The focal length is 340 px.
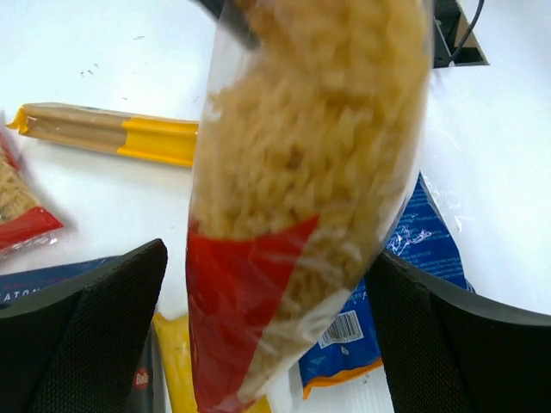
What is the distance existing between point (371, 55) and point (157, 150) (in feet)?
1.109

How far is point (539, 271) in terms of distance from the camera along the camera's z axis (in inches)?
12.76

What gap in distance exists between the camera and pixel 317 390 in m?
0.294

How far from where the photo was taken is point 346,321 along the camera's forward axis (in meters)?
0.271

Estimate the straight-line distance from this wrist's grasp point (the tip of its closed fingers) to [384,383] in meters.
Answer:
0.222

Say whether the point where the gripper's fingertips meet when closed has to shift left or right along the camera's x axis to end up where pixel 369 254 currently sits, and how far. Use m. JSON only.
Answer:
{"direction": "right", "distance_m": 0.036}

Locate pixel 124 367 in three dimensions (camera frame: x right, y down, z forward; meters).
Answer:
(-0.051, 0.053, 0.113)

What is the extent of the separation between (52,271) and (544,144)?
520 mm

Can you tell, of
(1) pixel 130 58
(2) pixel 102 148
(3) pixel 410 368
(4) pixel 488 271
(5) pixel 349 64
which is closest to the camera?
(5) pixel 349 64

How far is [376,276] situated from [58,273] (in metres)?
0.266

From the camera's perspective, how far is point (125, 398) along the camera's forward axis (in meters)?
0.115

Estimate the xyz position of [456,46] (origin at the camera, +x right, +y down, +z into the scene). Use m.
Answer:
(0.247, -0.223, 0.455)

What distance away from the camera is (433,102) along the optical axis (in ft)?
1.365

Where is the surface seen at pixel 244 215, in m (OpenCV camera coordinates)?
(-0.009, 0.002, 0.099)

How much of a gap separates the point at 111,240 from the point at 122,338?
0.931ft

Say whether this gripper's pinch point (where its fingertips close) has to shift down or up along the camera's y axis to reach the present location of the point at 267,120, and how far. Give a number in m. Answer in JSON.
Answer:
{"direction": "up", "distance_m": 0.040}

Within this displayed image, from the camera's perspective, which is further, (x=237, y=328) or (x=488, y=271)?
(x=488, y=271)

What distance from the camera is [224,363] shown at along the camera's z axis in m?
0.136

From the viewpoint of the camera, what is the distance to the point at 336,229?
0.095 m

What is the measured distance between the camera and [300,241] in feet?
0.319

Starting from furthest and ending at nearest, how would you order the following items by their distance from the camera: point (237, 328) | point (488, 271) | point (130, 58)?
point (130, 58) > point (488, 271) > point (237, 328)

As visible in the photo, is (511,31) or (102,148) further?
(511,31)

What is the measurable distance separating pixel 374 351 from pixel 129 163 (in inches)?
13.21

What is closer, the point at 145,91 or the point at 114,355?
the point at 114,355

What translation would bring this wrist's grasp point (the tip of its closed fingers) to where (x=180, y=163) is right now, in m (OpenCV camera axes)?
(-0.099, -0.067, 0.223)

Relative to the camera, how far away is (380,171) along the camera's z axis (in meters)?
0.088

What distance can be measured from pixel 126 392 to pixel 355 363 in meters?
0.202
